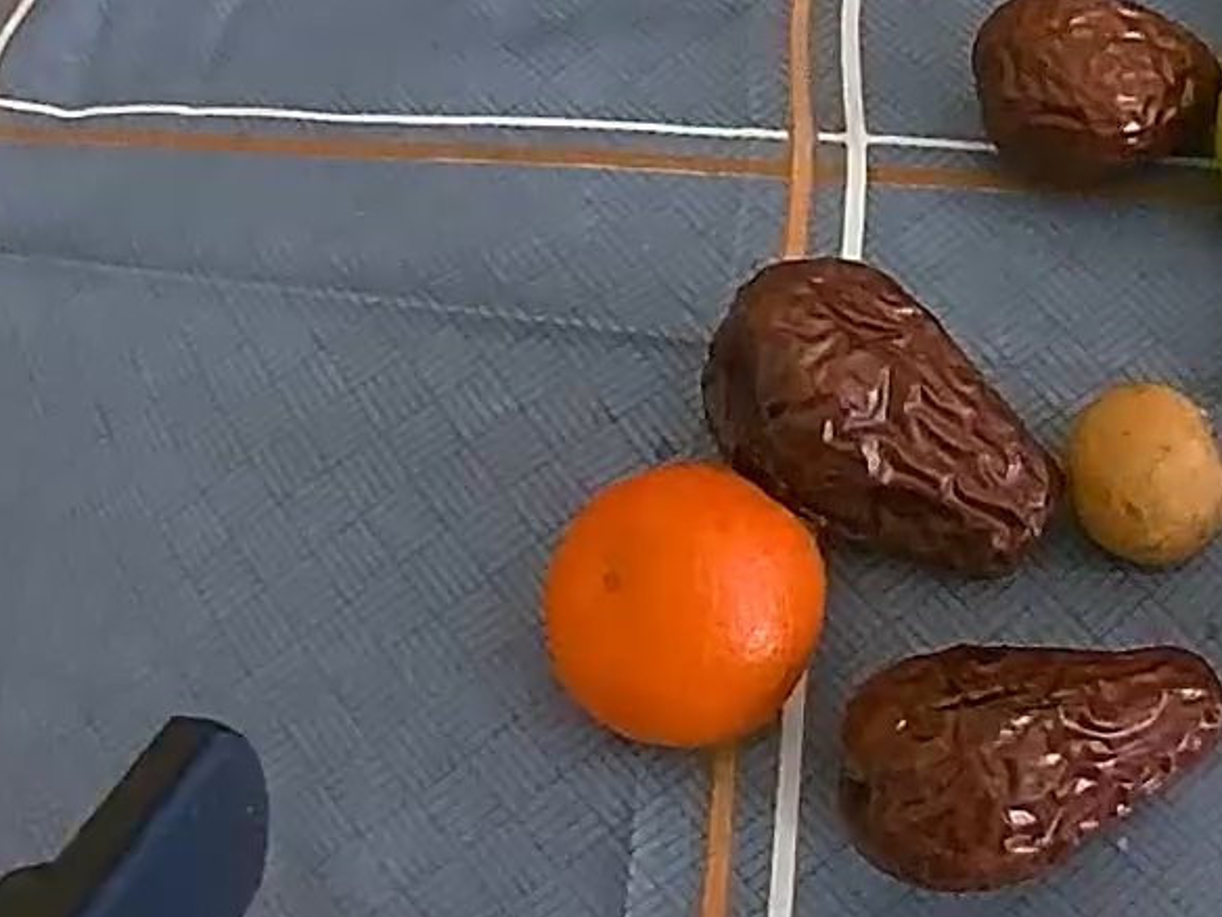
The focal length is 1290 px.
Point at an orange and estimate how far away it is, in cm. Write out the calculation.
Position in the image: (679, 583)
Endpoints: (620, 731), (745, 480)
Size in the image = sqrt((745 - 620)**2 + (731 - 480)**2) = 280 px
Actual size ~ 3.8 cm
Distance = focal length * actual size / size in the image = 1290 * 3.8 / 280 = 17.5 cm
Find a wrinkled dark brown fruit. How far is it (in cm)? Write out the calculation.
Position in the image: (842, 394)
Endpoints: (729, 312), (1038, 535)
Size in the image = sqrt((1038 - 729)**2 + (535 - 312)**2) = 381 px
Actual size ~ 5.4 cm
Distance = focal length * actual size / size in the image = 1290 * 5.4 / 381 = 18.3 cm
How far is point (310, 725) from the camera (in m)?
0.19
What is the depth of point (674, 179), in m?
0.23
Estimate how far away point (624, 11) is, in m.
0.25
